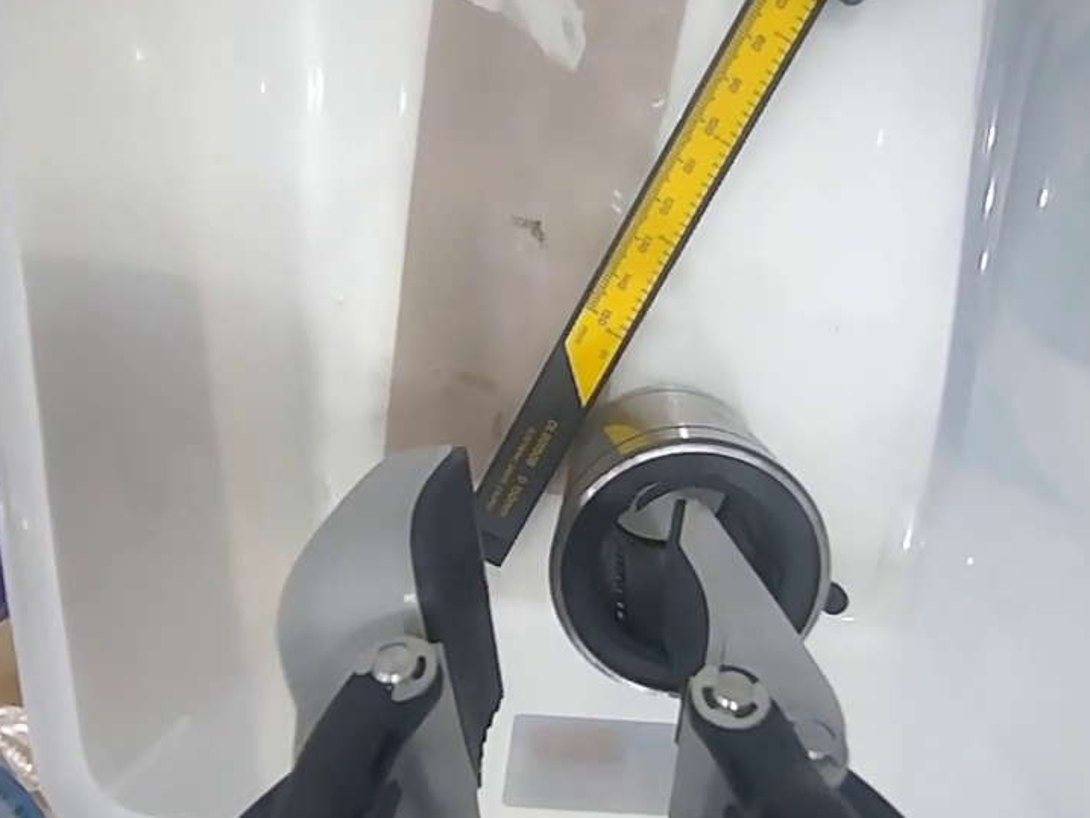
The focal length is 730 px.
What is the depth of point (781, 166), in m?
0.177
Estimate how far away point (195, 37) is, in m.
0.178
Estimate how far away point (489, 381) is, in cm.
19.6
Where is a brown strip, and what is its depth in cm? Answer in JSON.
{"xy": [530, 166], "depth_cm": 18.0}
